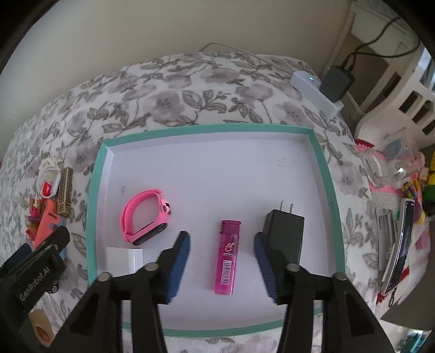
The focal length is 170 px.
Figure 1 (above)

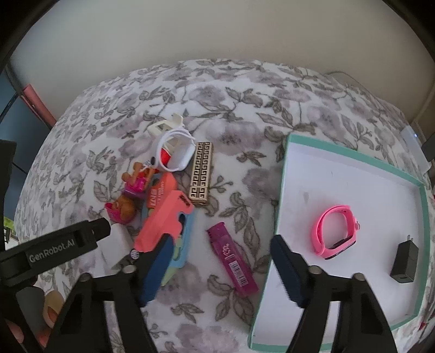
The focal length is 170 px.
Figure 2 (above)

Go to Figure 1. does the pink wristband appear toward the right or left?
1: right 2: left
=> 2
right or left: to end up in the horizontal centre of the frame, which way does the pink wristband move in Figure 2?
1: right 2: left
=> 2
